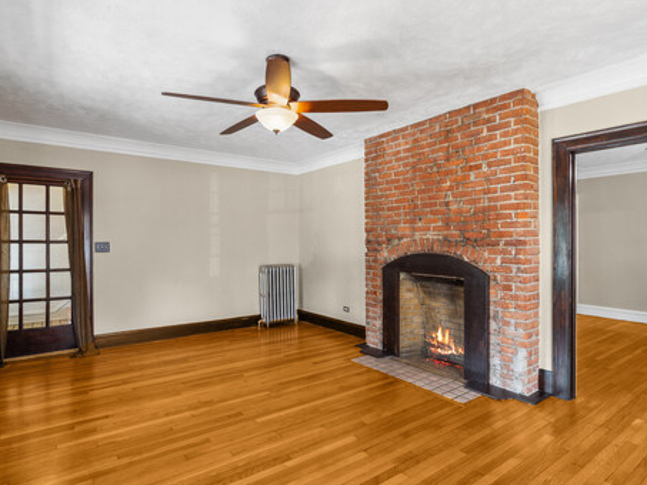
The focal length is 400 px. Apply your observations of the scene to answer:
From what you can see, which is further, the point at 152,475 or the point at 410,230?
the point at 410,230

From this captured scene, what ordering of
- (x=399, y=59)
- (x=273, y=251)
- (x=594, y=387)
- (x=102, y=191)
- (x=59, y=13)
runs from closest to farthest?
(x=59, y=13)
(x=399, y=59)
(x=594, y=387)
(x=102, y=191)
(x=273, y=251)

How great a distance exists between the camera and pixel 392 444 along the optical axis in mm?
2607

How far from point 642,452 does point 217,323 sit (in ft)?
15.2

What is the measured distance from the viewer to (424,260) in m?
4.07

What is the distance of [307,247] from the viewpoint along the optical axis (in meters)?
6.17

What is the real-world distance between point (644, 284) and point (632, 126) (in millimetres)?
4521

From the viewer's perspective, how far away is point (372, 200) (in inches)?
186

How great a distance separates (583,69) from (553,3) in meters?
1.09

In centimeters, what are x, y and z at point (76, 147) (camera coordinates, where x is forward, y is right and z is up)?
(455, -295, 114)

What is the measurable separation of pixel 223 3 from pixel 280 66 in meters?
0.52

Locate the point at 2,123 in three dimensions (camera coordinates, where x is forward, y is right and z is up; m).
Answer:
(4.07, -3.46, 1.29)

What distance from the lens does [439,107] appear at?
3.76 m

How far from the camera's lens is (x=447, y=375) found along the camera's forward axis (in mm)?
3844

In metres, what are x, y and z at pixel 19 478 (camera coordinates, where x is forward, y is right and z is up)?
(2.17, -1.70, -1.31)

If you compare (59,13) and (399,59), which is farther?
(399,59)

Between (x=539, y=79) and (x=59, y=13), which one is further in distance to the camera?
(x=539, y=79)

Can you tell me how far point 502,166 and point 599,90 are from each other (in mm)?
846

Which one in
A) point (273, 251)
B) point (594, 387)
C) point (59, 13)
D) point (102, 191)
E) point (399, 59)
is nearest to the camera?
point (59, 13)

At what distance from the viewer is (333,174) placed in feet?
18.4

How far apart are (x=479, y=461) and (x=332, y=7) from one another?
107 inches

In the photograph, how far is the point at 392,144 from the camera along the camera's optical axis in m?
4.43

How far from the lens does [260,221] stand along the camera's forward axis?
606cm
